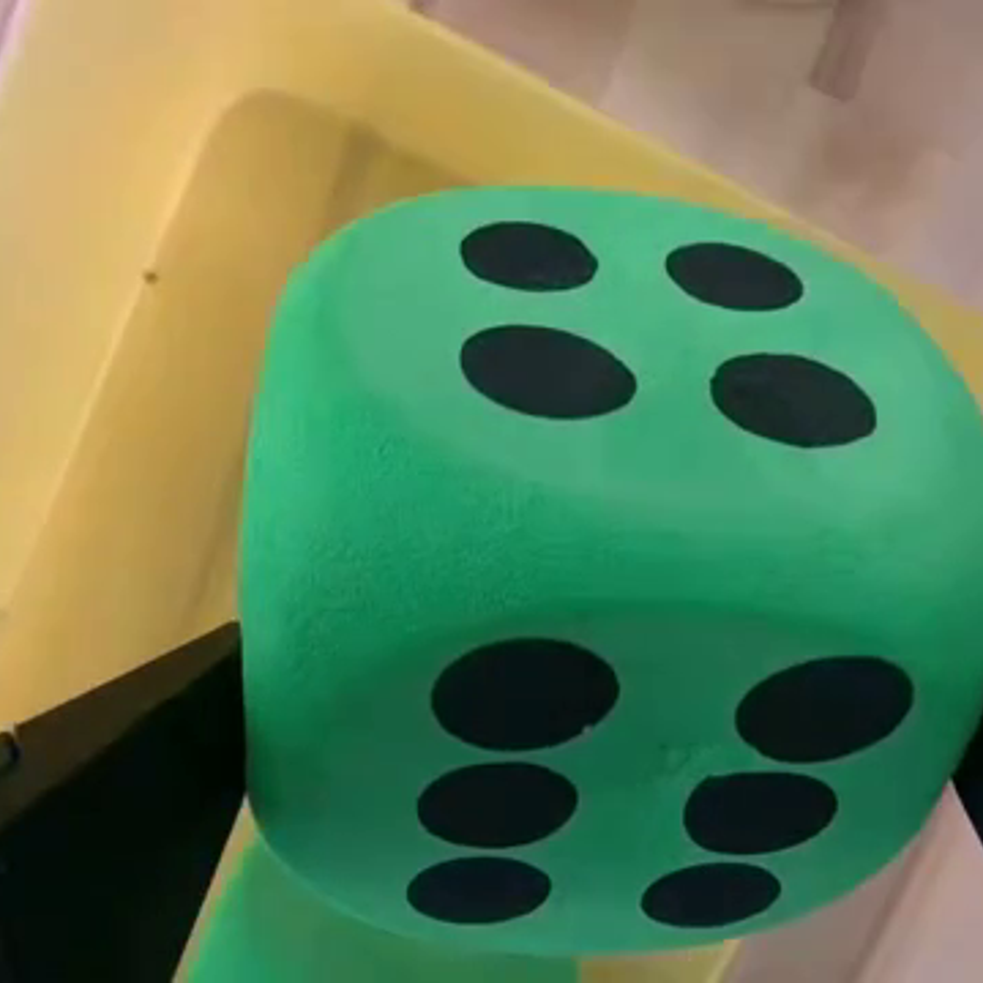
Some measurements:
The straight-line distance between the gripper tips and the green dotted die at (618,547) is 38 millimeters.
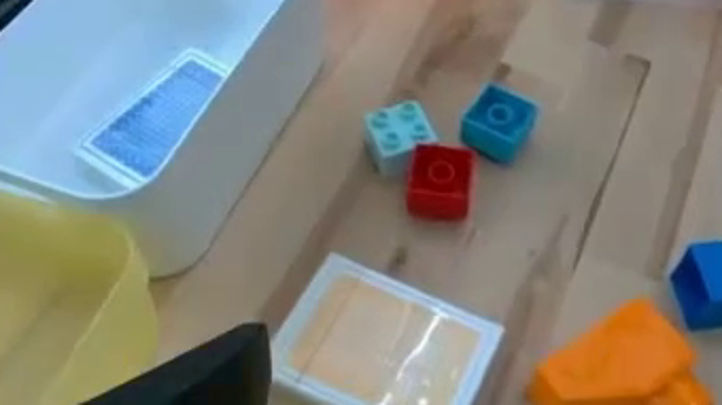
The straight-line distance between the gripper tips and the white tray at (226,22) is 379 millimeters.
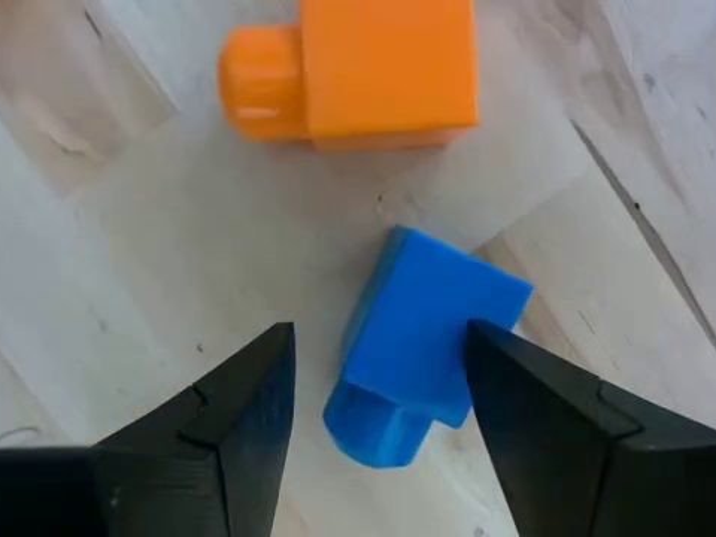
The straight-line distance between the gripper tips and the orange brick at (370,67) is 61 millimeters.
